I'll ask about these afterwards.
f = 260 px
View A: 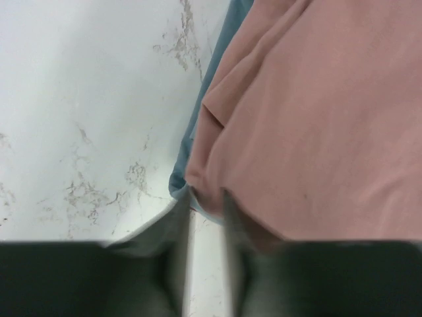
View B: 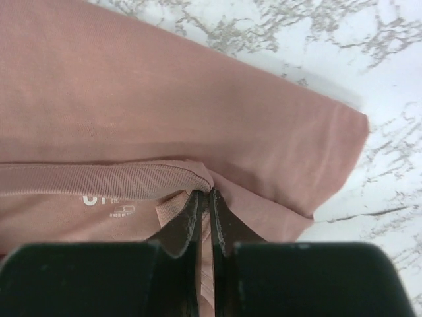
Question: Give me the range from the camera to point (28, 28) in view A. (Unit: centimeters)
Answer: 17.2 centimeters

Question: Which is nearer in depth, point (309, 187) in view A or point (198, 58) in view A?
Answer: Point (309, 187) in view A

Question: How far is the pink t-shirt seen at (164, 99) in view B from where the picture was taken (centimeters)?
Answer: 15.2 centimeters

